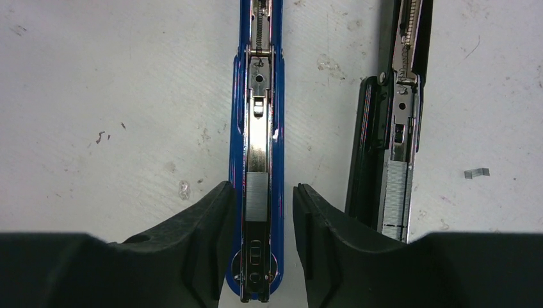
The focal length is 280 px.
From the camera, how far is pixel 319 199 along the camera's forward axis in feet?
0.377

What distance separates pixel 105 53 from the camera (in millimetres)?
175

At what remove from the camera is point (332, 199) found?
182 millimetres

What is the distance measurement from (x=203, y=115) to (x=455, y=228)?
184mm

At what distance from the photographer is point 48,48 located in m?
0.173

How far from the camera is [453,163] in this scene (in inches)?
7.31

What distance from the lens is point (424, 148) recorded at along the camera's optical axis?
18.5 cm

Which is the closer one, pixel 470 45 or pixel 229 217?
pixel 229 217

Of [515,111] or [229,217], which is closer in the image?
[229,217]

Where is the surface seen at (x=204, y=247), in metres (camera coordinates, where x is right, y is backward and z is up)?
(-0.019, -0.081, -0.027)

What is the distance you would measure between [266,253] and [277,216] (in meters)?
0.022

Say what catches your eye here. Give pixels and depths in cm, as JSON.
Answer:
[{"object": "short silver staple strip", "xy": [258, 193], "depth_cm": 15.0}, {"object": "black stapler", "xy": [397, 122], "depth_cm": 15.7}, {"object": "longer strip", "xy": [397, 188], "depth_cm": 15.6}, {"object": "blue stapler", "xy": [259, 128], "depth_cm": 15.2}]

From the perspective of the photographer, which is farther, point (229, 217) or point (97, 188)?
point (97, 188)

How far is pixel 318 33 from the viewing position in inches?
7.15

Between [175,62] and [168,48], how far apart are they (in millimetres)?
10

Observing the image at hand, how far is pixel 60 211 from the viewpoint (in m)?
0.173

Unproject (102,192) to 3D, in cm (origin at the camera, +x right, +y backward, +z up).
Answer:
(-10.5, -17.4, -2.5)

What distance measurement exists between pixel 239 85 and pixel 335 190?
0.297ft
